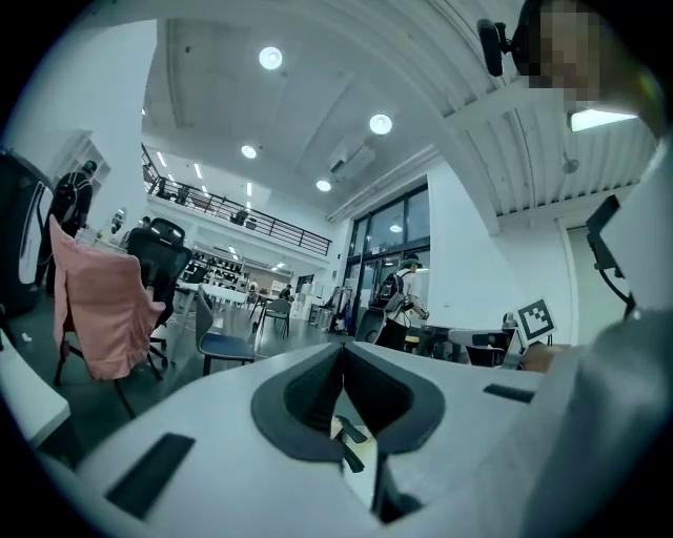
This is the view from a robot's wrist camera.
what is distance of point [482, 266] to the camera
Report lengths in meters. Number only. 2.04
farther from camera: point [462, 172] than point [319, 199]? No
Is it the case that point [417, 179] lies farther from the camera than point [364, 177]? No
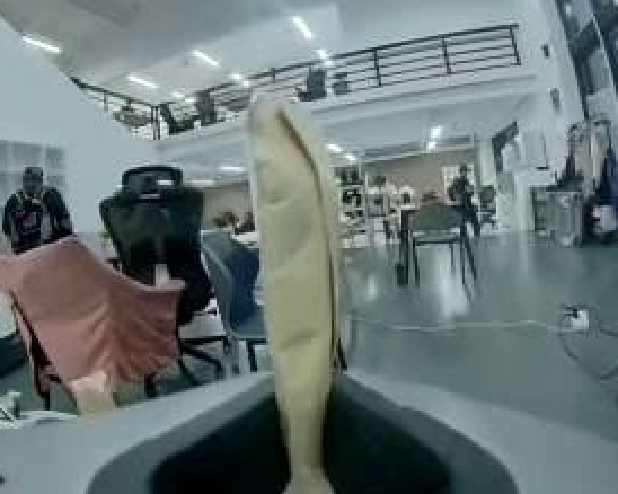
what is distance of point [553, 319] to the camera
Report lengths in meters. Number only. 1.79
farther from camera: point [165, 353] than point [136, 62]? No
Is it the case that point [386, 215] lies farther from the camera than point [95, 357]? Yes
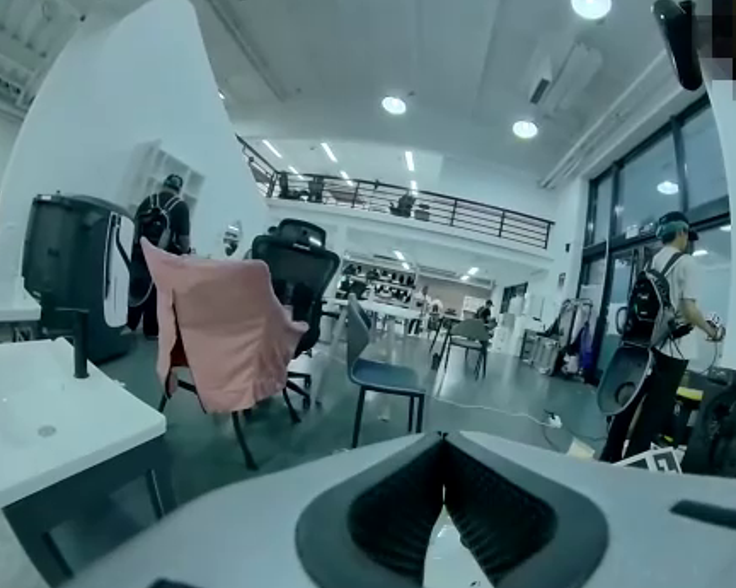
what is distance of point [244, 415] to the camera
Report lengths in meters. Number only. 1.44
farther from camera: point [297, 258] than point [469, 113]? No
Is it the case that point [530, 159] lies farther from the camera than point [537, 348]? Yes
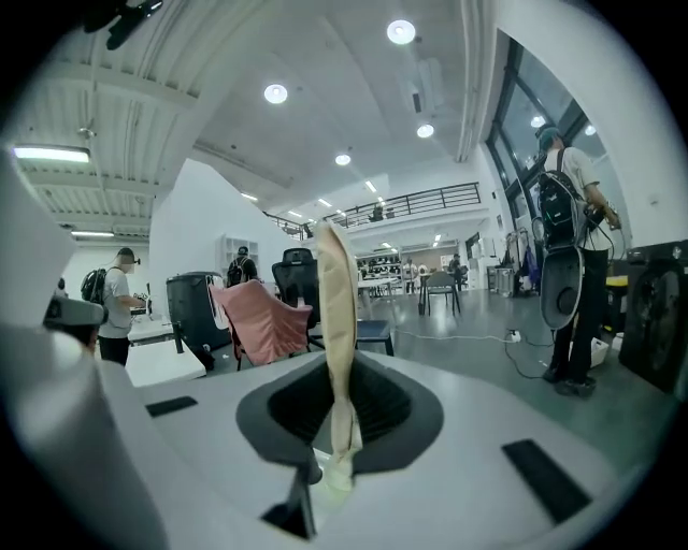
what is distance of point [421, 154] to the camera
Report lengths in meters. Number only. 4.77
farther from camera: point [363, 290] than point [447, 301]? No
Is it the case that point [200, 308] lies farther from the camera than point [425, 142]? No
